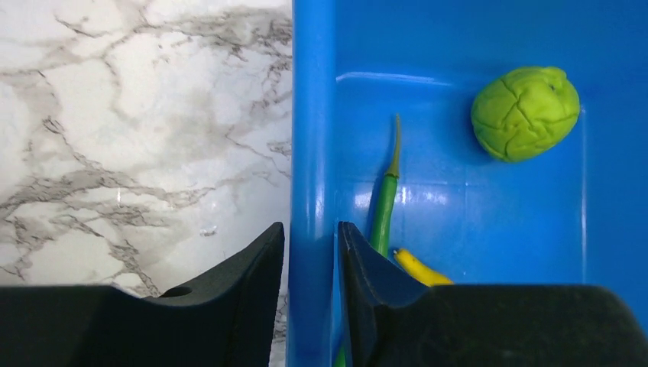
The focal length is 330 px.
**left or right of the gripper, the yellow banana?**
right

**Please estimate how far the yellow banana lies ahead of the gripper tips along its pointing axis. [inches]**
1.1

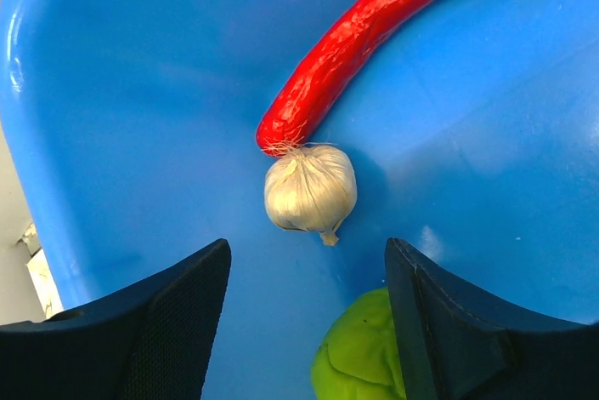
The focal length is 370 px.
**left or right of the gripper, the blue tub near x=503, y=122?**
right

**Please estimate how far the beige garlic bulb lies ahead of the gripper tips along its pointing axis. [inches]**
1.3

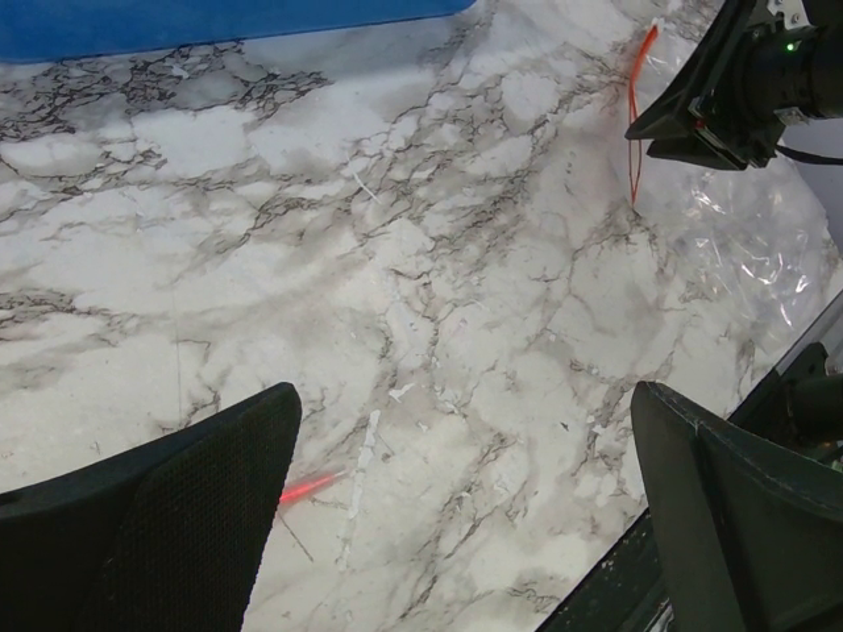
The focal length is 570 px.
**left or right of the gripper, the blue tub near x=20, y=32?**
left

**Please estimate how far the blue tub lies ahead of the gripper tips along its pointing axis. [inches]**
7.5

